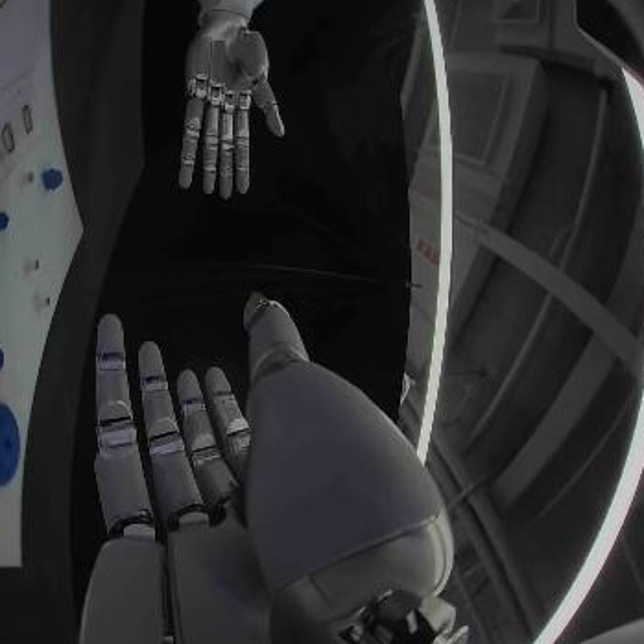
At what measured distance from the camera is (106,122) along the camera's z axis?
315 mm

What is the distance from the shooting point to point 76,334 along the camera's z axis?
0.882ft

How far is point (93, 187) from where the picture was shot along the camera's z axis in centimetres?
30.3

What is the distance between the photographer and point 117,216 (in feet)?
1.449

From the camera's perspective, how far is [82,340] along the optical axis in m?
0.288
